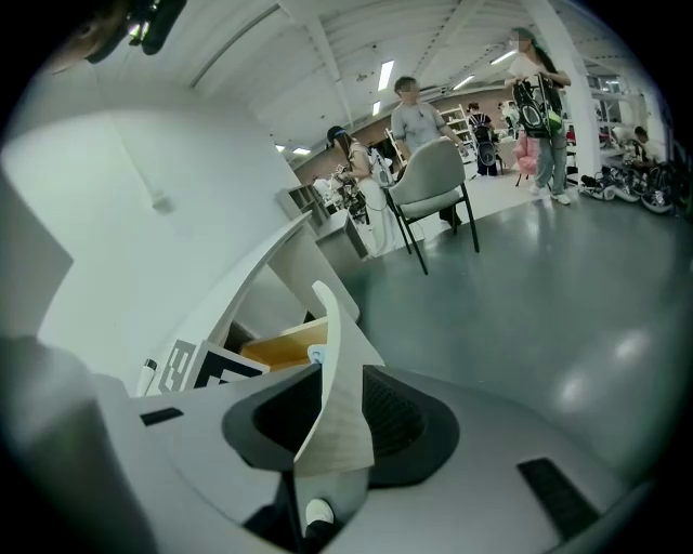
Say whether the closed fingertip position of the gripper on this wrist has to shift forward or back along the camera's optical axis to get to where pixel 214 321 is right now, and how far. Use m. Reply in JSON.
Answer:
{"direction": "forward", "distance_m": 0.107}

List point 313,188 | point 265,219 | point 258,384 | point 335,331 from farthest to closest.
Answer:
point 313,188 → point 265,219 → point 335,331 → point 258,384

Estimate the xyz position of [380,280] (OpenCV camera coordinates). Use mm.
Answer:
(305, -27, 1328)

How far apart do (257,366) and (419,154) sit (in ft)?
3.002

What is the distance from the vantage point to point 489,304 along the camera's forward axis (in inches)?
27.35

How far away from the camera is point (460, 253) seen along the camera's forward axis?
1071 millimetres

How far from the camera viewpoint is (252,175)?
1235 millimetres

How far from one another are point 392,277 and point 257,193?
4.485 ft

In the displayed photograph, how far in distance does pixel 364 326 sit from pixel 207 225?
1154 millimetres

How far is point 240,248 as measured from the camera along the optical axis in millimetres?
962

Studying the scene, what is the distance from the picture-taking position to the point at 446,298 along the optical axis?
877 mm

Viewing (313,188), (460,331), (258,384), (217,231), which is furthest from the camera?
(313,188)

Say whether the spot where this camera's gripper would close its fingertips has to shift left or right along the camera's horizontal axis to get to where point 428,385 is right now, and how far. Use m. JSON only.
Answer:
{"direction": "right", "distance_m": 0.043}

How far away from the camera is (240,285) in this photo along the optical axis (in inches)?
11.69

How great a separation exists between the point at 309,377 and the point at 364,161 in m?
1.789

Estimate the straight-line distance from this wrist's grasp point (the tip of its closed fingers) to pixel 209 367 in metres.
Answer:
0.092

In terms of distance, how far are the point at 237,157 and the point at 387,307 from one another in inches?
70.16

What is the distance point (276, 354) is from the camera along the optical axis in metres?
0.373

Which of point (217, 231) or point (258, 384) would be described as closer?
point (258, 384)

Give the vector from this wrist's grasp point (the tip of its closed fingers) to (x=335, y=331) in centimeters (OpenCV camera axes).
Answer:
(-0.2, -0.2, 6.6)

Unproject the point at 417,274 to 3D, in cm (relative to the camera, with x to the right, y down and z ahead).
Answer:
(54.8, -7.3, 115.6)

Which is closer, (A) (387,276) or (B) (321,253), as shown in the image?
(B) (321,253)

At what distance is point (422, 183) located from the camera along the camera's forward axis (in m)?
0.715

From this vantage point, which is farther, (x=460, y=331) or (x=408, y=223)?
(x=408, y=223)

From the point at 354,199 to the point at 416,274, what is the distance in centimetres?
293.5

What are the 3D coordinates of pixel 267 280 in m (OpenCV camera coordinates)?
(-0.527, -0.023, 1.091)

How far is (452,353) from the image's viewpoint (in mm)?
649
